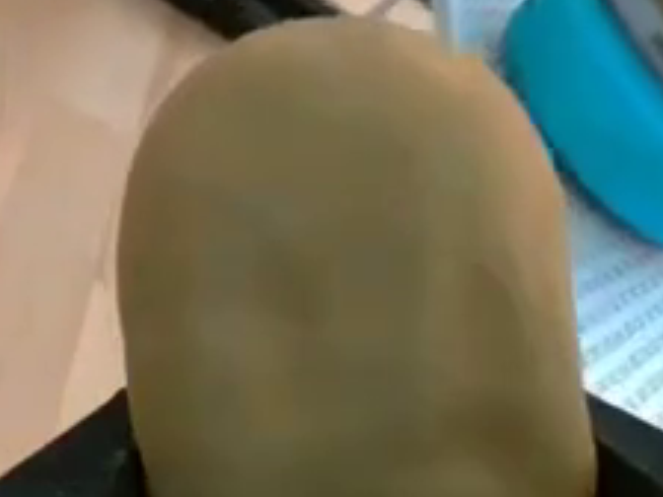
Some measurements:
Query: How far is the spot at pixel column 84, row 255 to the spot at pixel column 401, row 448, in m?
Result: Best guess: 0.345 meters.
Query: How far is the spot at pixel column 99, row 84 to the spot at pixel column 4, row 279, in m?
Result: Best guess: 0.137 meters.
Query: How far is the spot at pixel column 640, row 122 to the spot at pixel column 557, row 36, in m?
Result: Best guess: 0.053 meters.
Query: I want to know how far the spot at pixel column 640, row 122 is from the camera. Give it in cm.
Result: 37.5 centimeters, roughly.
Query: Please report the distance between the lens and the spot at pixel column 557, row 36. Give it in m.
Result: Approximately 0.400 meters.
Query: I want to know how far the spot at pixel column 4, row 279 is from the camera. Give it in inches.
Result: Maybe 14.8 inches.
